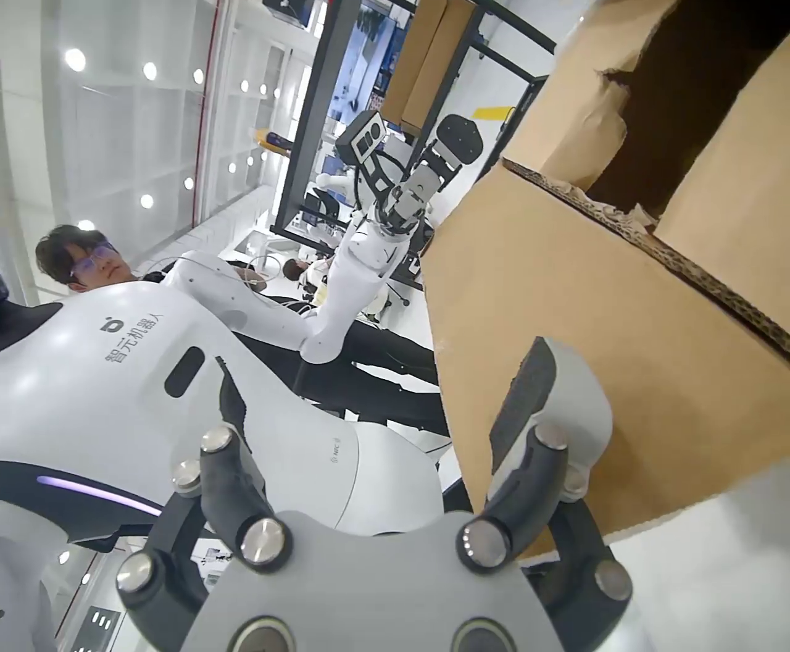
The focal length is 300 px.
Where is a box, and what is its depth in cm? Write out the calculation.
Position in the image: (437, 26)
Endpoints: (401, 51), (446, 70)
Size in pixels = √((446 - 401)² + (70 - 51)²) = 49 px
Physical size ≈ 12.4 cm
Depth = focal length · physical size / size in pixels = 300 · 12.4 / 49 = 75.9 cm
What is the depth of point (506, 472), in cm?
7.6
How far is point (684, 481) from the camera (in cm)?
8.7
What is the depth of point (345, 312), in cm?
66.0
